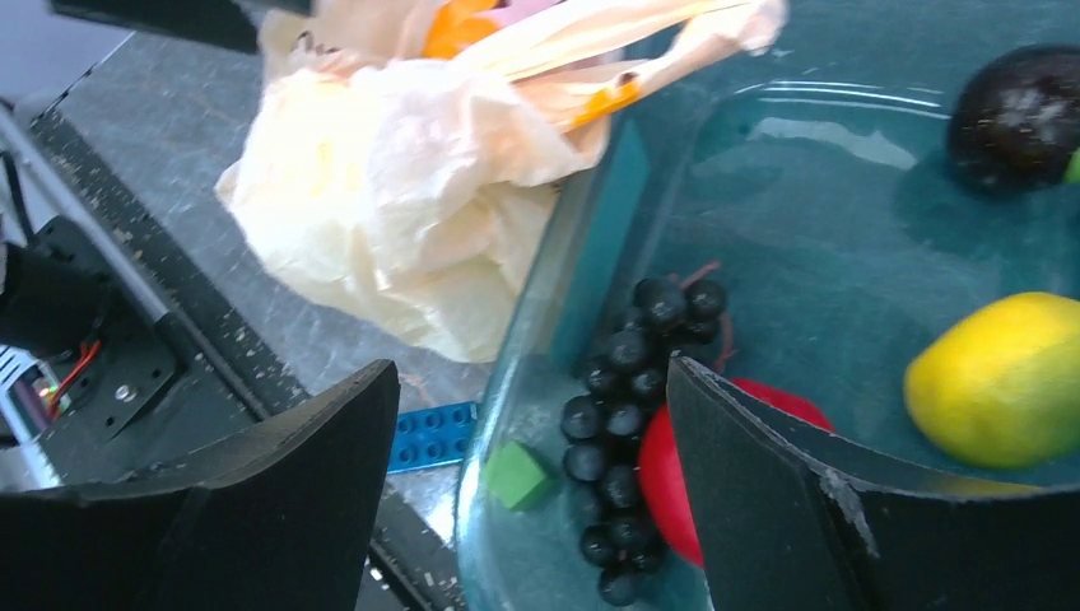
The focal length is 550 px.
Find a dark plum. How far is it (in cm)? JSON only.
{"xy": [1025, 115], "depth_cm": 23.7}
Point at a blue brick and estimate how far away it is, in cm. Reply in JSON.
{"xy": [433, 433], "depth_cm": 29.7}
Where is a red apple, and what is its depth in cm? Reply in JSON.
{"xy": [662, 477], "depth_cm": 21.7}
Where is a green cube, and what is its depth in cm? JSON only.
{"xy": [516, 474], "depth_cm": 26.8}
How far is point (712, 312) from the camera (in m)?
0.234
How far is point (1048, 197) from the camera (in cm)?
27.6
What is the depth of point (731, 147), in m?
0.326
